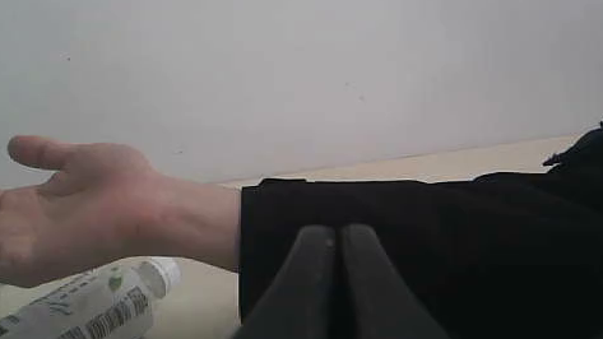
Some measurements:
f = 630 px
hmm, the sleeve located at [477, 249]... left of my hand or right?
Right.

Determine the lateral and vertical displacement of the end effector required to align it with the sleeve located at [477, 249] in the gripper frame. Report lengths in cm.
8.1 cm right; 12.6 cm down.

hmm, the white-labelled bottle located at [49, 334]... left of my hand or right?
Left.

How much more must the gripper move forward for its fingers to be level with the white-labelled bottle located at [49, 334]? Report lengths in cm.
About 23.0 cm.

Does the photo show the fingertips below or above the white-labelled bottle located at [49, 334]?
Above.

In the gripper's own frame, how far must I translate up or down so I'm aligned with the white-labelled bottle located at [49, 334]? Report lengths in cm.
21.2 cm down.

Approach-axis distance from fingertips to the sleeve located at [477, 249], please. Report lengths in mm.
About 195 mm.

